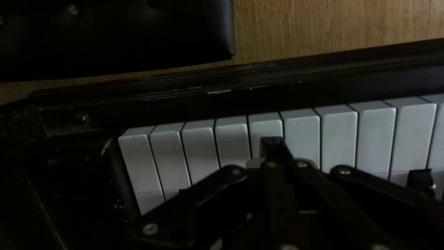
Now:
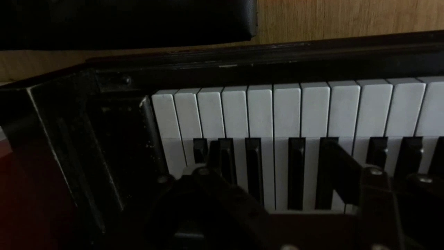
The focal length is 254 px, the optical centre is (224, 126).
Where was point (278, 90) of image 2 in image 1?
[290, 119]
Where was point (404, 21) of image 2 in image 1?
[373, 34]
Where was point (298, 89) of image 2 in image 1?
[316, 117]
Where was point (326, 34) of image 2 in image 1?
[301, 50]
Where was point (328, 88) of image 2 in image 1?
[354, 113]
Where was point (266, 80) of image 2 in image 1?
[269, 106]
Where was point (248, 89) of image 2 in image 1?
[249, 120]
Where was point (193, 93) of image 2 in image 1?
[176, 131]
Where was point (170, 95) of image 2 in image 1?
[143, 135]
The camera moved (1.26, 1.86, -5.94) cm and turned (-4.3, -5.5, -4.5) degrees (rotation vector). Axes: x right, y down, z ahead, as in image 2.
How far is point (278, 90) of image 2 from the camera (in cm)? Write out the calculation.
In image 1: (290, 119)
Lens distortion: small
With the camera's turn undone = (290, 119) rotated by (4.3, 5.5, 4.5) degrees = (318, 106)
Parallax in x = 318 - 278 = 40 px
Pixels from centre = 318 - 224 = 94 px
Depth = (focal length · move right - pixels from centre · move ahead) / parallax = (254 · 1.26 - 94 · (-5.94)) / 40 = (320.04 - (-558.36)) / 40 = 878.4 / 40 = 22.0 cm
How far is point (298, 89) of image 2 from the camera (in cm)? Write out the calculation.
In image 1: (316, 117)
Lens distortion: small
With the camera's turn undone = (316, 117) rotated by (4.3, 5.5, 4.5) degrees = (346, 106)
Parallax in x = 346 - 298 = 48 px
Pixels from centre = 346 - 224 = 122 px
Depth = (focal length · move right - pixels from centre · move ahead) / parallax = (254 · 1.26 - 122 · (-5.94)) / 48 = (320.04 - (-724.68)) / 48 = 1044.72 / 48 = 21.8 cm
